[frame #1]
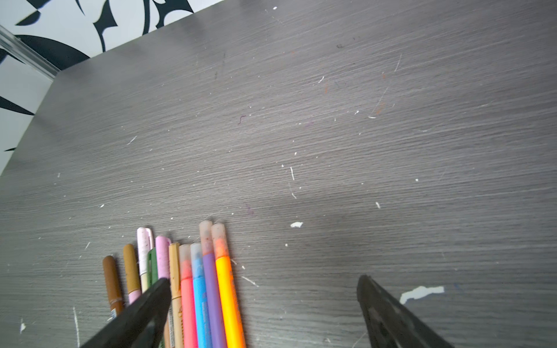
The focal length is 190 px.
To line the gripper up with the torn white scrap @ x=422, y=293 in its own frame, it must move six centimetres down.
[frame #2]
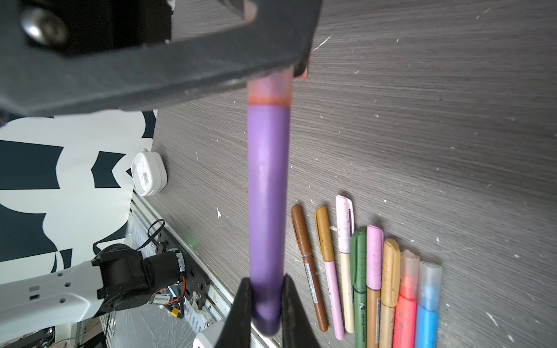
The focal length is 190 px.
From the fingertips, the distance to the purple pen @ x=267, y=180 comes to six centimetres.
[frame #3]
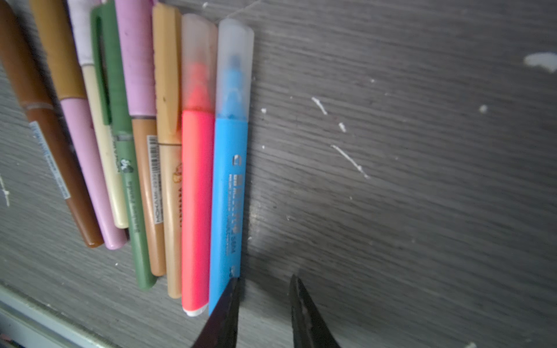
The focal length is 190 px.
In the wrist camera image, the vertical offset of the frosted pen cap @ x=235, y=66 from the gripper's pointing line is nine centimetres up.
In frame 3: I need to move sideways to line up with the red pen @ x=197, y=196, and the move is three centimetres to the left.
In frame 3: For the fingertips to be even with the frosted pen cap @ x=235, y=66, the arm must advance three centimetres.
